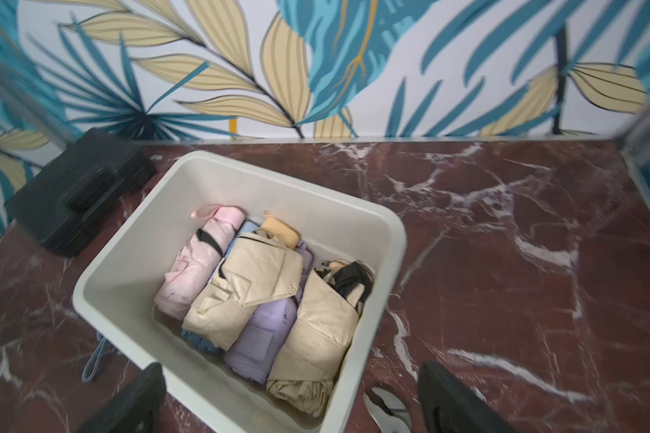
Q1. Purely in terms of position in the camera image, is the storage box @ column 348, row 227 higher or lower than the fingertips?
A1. Higher

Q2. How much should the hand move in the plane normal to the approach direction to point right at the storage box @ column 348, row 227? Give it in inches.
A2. 2.3 in to the right and 1.9 in down

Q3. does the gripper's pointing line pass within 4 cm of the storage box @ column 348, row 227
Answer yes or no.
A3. No

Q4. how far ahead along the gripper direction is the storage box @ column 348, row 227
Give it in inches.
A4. About 8.0 in

